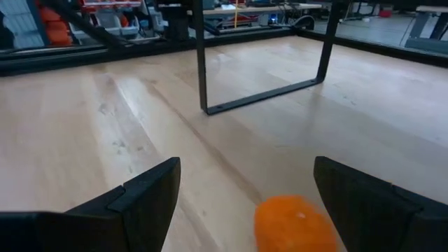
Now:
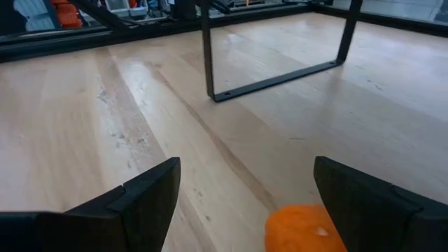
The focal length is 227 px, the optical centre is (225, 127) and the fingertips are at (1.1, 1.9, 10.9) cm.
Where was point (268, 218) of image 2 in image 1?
[256, 210]
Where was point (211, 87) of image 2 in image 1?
[204, 101]
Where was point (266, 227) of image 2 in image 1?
[255, 217]
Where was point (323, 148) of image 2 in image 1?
[306, 154]
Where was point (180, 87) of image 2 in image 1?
[175, 101]
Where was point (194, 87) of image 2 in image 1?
[188, 101]
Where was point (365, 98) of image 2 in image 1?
[342, 112]
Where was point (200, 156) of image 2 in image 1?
[196, 162]
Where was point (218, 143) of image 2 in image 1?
[212, 151]
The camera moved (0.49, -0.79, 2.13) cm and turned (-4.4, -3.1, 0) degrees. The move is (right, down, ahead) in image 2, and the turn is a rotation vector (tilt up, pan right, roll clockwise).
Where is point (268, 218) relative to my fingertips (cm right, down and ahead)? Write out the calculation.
Match in image 1: (256, 210)
Lens distortion: small
With the camera's turn undone = (256, 210) rotated by (4.4, 3.1, 0) degrees = (268, 191)
Disparity in y = 191 − 218 = -27 px
Pixels from centre = 191 − 127 = 64 px
Depth = (focal length × move down − pixels from centre × move ahead) ÷ disparity = (227 × (-0.79) − 64 × 2.13) ÷ (-27) = (-179.33 − 136.32) ÷ (-27) = -315.65 ÷ (-27) = 11.7 cm
Right of the camera = (x − centre x) × depth ÷ focal length = (268 − 225) × 11.7 ÷ 227 = 2.2 cm
Down from the camera = (y − centre y) × depth ÷ focal length = (218 − 127) × 11.7 ÷ 227 = 4.7 cm
From the fingertips = (right, down, depth) − fingertips = (2.2, 4.7, 11.7) − (1.1, 1.9, 10.9) = (1.1, 2.8, 0.8) cm
Would the fingertips close on that exact spot? no
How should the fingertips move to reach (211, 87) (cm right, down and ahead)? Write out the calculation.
Match in image 1: (204, 101)
Lens distortion: small
With the camera's turn undone = (204, 101) rotated by (4.4, 3.1, 0) degrees = (216, 83)
Disparity in x = 216 − 211 = 5 px, too small to triangulate
Depth ≈ 23.6 cm
Right of the camera = (x − centre x) × depth ÷ focal length = (211 − 225) × 23.6 ÷ 227 = -1.5 cm
Down from the camera = (y − centre y) × depth ÷ focal length = (87 − 127) × 23.6 ÷ 227 = -4.2 cm
From the fingertips = (right, down, depth) − fingertips = (-1.5, -4.2, 23.6) − (1.1, 1.9, 10.9) = (-2.6, -6.1, 12.7) cm
Would the fingertips close on that exact spot? no
